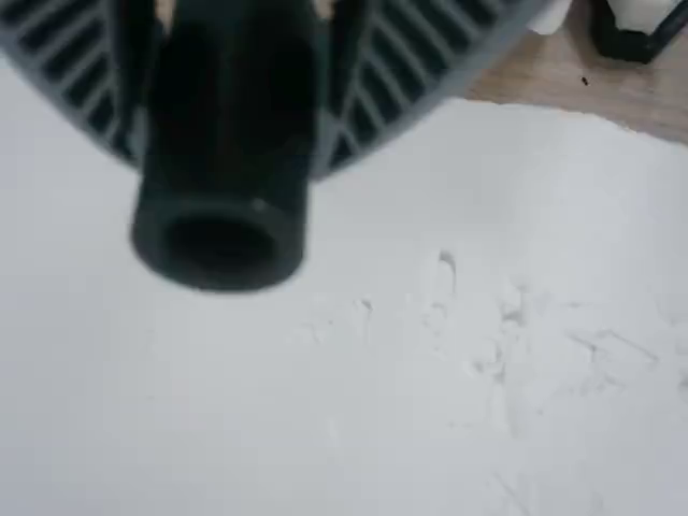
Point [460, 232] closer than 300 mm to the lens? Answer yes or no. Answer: Yes
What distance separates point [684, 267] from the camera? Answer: 240 mm
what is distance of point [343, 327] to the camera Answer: 237 mm
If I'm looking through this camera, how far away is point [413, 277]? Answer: 234 mm
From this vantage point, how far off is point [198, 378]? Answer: 238 mm
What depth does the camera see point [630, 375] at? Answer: 250 mm
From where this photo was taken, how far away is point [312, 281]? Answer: 232 mm
